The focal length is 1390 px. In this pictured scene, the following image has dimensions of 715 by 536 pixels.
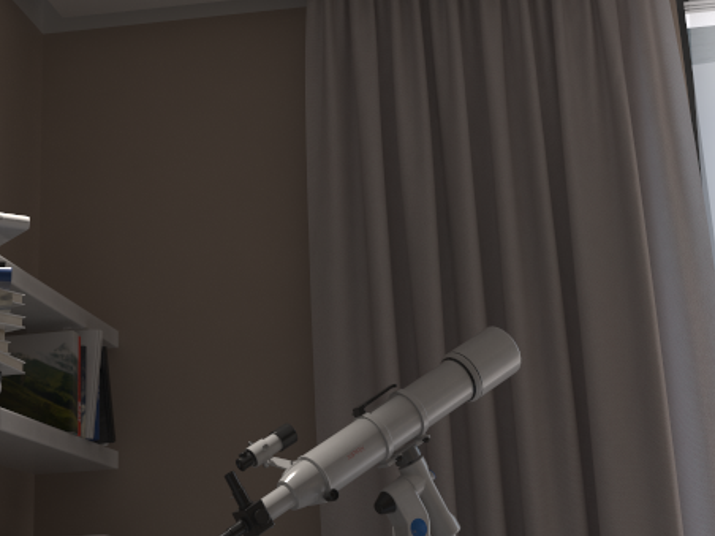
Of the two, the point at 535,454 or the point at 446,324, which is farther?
the point at 446,324

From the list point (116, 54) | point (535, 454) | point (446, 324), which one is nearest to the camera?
point (535, 454)

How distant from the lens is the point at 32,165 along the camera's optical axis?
154 inches

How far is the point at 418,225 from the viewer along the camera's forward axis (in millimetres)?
3636

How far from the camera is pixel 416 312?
359 centimetres

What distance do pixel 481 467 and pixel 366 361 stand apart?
43 cm

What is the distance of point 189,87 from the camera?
157 inches

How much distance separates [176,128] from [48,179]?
15.5 inches

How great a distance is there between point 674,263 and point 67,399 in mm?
1547

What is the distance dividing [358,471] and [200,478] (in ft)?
3.26

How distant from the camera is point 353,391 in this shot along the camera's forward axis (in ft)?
11.8

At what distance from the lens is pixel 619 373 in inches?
136

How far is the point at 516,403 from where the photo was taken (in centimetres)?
345

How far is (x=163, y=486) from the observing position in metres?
3.71

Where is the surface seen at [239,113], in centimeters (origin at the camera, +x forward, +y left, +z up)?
(394, 33, 44)

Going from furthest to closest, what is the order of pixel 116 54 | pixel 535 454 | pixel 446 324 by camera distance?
pixel 116 54
pixel 446 324
pixel 535 454

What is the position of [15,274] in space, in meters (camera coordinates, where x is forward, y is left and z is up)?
(3.11, 0.76, -0.01)

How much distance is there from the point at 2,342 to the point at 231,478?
0.56 m

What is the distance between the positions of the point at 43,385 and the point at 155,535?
55 cm

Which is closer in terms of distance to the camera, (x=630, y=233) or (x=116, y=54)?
(x=630, y=233)

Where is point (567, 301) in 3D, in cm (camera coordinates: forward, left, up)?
(361, -54, -9)

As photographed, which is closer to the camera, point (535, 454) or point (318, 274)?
point (535, 454)

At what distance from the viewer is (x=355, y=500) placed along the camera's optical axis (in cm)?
353
